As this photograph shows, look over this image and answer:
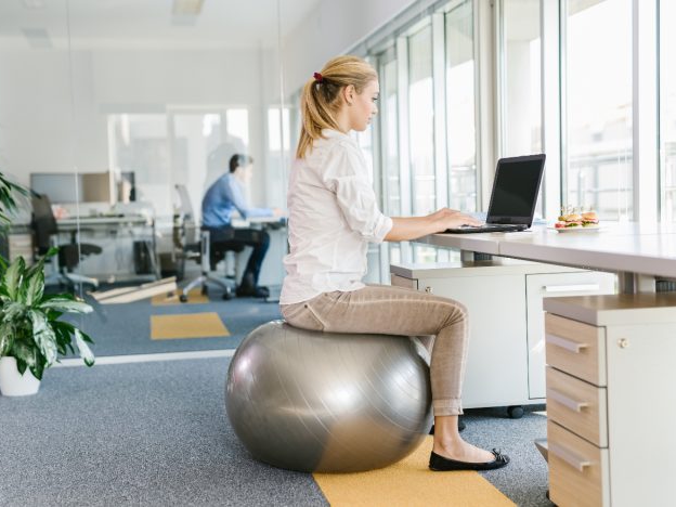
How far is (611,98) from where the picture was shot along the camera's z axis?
381 cm

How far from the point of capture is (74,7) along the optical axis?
5244mm

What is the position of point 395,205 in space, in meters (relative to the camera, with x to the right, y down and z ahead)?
(0.40, -0.33, 6.05)

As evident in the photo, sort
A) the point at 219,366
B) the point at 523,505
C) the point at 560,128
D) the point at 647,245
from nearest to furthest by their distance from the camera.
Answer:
1. the point at 647,245
2. the point at 523,505
3. the point at 560,128
4. the point at 219,366

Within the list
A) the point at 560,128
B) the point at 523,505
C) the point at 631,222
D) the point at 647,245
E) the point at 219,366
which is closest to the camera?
the point at 647,245

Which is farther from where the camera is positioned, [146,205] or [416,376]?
[146,205]

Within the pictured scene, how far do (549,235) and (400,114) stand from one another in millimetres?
3281

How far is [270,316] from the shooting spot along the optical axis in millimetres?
5520

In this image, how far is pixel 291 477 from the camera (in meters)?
2.87

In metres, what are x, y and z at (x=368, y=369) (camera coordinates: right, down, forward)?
(0.10, 0.36, 2.74)

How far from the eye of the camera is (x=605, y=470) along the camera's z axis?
6.86 ft

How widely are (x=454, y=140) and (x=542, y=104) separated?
95cm

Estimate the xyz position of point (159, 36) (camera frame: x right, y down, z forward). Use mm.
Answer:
(-1075, -1310, 5341)

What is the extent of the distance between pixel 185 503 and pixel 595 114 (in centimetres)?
259

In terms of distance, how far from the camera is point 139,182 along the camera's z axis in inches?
206

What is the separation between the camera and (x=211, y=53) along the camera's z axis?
17.8 ft

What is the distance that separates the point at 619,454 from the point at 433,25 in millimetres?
3636

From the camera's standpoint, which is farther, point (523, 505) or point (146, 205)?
point (146, 205)

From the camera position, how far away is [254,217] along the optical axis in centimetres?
546

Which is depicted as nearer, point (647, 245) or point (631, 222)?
point (647, 245)

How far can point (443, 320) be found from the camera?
2.80 m

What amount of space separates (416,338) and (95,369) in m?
2.72

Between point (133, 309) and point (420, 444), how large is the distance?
9.39 ft
